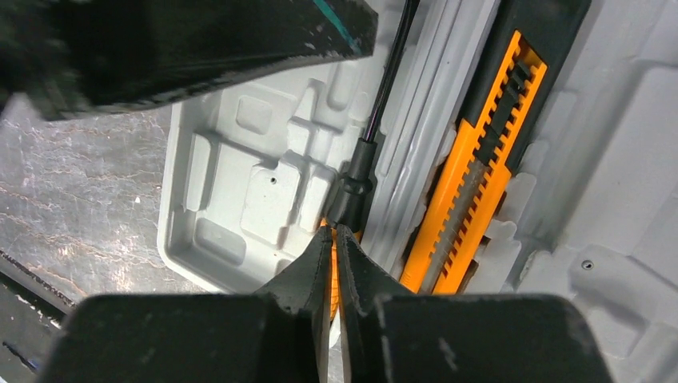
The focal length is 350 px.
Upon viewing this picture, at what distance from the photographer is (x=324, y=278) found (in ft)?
0.296

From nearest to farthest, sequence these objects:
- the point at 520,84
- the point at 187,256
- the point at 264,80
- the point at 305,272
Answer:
the point at 305,272, the point at 520,84, the point at 264,80, the point at 187,256

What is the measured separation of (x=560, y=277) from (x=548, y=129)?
0.190ft

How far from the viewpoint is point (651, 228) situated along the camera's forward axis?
125mm

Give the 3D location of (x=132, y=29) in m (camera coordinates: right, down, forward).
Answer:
(-0.046, -0.037, 0.076)

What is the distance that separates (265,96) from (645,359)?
204mm

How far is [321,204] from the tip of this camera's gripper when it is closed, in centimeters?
2.1

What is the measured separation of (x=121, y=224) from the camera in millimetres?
247

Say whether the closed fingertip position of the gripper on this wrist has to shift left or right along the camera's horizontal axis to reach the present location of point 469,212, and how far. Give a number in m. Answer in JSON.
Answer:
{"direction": "right", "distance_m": 0.053}

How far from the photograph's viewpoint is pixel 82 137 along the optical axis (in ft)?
0.799

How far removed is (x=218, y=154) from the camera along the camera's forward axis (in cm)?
18.9

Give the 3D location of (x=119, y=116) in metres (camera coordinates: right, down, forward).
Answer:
(-0.144, -0.050, 0.226)

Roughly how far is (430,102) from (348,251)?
0.217 ft

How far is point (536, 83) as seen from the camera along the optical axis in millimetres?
120

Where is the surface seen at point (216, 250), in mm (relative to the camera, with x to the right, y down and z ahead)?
(-75, 36, 214)

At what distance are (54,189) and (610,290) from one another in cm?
35.8

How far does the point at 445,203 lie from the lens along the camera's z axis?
136mm

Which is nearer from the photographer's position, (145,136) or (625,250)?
(625,250)

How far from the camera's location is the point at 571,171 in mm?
138

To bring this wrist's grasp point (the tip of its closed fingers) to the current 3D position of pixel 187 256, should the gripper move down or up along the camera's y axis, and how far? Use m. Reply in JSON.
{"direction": "down", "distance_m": 0.021}

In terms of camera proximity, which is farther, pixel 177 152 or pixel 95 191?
pixel 95 191

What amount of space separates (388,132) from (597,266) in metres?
0.097

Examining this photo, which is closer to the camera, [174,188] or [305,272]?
[305,272]

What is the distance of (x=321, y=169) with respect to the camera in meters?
0.162

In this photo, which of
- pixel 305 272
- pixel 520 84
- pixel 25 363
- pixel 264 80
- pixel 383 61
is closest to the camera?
pixel 305 272

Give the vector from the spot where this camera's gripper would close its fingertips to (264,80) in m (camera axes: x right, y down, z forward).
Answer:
(-0.036, -0.074, 0.023)

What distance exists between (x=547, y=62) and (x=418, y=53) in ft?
0.145
